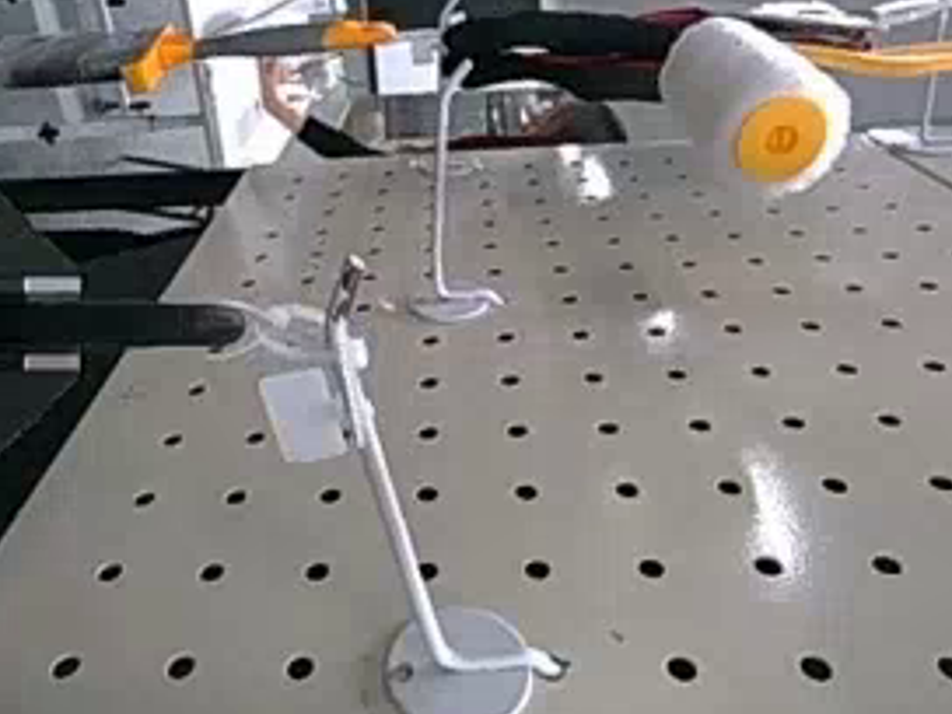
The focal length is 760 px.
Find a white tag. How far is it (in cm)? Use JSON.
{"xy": [302, 414], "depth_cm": 14.8}
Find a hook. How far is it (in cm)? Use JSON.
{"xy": [397, 516], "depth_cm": 15.5}
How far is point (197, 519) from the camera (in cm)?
22.5
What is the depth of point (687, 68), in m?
0.273
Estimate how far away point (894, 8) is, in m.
0.418
